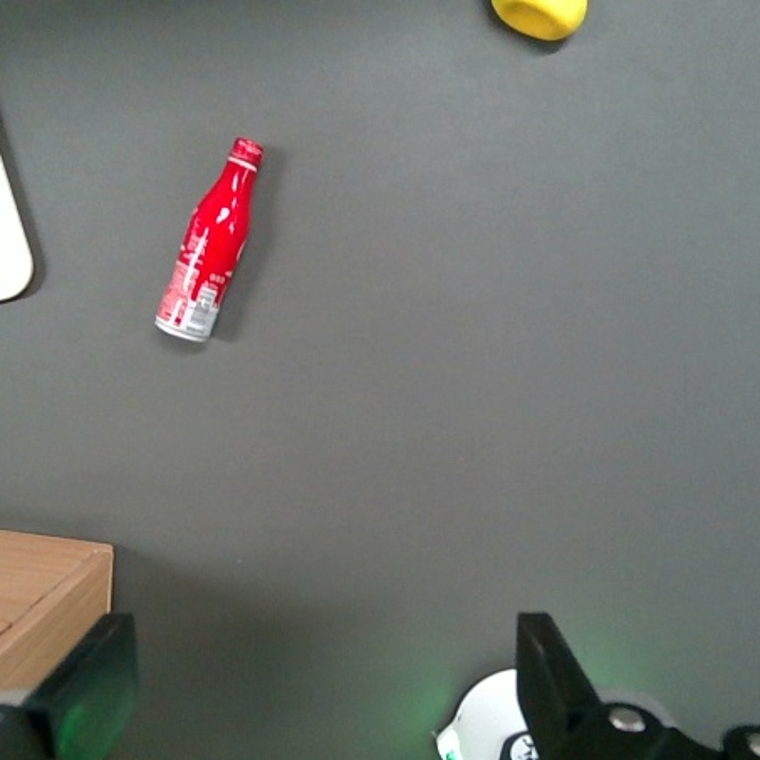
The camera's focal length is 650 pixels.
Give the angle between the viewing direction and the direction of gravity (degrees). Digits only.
7
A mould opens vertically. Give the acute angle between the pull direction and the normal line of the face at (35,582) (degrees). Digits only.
88
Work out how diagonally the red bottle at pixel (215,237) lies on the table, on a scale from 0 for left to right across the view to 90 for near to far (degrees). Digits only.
68
